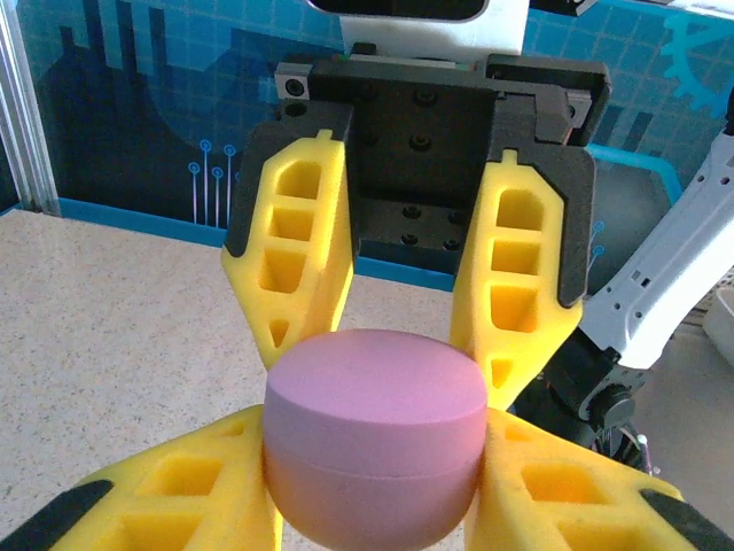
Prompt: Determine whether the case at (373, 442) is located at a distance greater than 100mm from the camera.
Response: No.

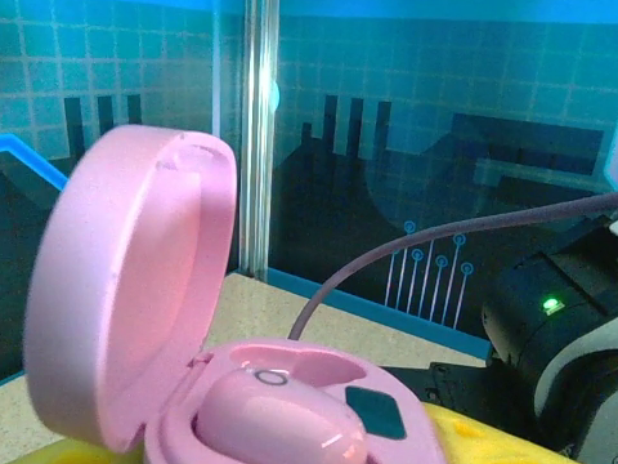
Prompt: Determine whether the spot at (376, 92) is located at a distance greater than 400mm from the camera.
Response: Yes.

